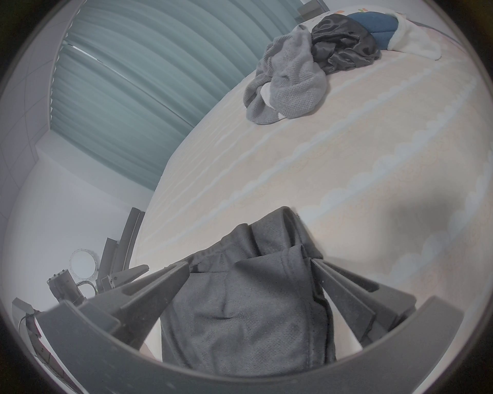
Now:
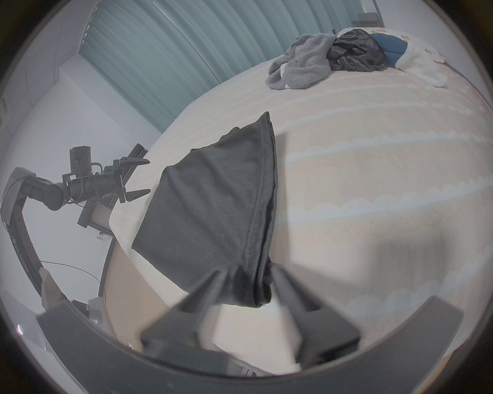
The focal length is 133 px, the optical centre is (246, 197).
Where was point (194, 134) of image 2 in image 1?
[182, 207]
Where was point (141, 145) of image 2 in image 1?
[136, 208]
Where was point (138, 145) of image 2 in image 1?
[133, 208]
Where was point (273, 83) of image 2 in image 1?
[259, 116]
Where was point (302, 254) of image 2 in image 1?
moved
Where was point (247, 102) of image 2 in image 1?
[234, 153]
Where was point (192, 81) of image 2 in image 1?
[166, 133]
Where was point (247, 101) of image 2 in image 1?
[233, 151]
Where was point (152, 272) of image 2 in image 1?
out of view
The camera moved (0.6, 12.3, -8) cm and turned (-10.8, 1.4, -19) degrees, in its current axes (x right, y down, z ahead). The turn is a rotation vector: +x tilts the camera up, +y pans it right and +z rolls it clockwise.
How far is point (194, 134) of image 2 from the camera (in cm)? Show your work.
In image 1: (182, 207)
Lens distortion: too large to triangulate
Estimated depth ~ 41.2 cm
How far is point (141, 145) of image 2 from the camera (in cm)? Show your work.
In image 1: (136, 208)
Lens distortion: too large to triangulate
Estimated depth ~ 187.4 cm
